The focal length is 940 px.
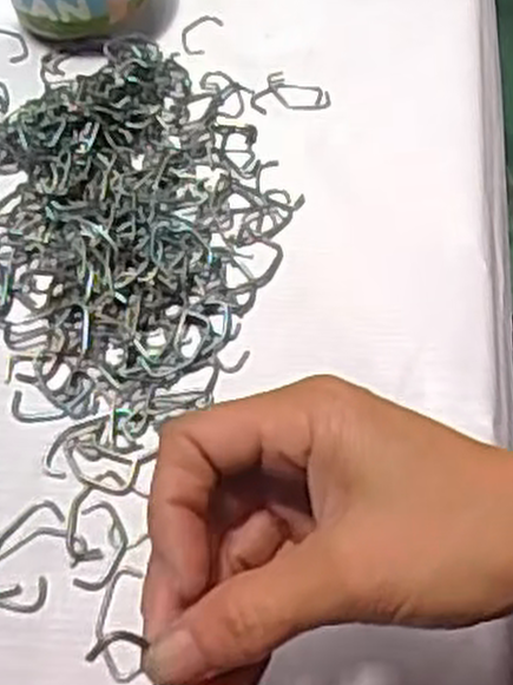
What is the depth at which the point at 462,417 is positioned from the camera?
0.40 m

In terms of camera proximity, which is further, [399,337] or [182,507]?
[399,337]

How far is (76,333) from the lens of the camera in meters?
0.43

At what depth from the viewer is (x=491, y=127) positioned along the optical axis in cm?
50.6

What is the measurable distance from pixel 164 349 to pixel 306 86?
17.7cm

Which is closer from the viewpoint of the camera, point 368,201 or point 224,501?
point 224,501

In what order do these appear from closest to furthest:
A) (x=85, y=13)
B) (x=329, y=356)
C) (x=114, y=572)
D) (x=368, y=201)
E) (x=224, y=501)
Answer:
(x=224, y=501)
(x=114, y=572)
(x=329, y=356)
(x=368, y=201)
(x=85, y=13)

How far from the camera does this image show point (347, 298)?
1.425ft

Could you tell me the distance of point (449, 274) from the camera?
0.44 m

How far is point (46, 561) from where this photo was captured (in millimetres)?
381

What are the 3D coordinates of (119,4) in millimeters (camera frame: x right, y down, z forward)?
(-78, -191, 520)

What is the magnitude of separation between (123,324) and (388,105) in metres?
0.19

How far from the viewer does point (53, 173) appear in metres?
0.47

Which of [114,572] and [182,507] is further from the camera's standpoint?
[114,572]

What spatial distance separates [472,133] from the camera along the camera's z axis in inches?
19.75

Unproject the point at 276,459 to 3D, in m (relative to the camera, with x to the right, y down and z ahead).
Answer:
(0.006, 0.030, 0.259)

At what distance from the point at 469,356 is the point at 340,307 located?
2.49 inches

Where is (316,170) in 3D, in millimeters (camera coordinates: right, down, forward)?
(30, -88, 474)

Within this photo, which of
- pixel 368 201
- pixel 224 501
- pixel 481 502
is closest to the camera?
pixel 481 502

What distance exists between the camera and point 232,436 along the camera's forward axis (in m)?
0.26

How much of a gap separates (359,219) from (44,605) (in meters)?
0.21

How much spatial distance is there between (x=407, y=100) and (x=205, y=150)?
118 mm

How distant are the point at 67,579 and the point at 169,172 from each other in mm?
198
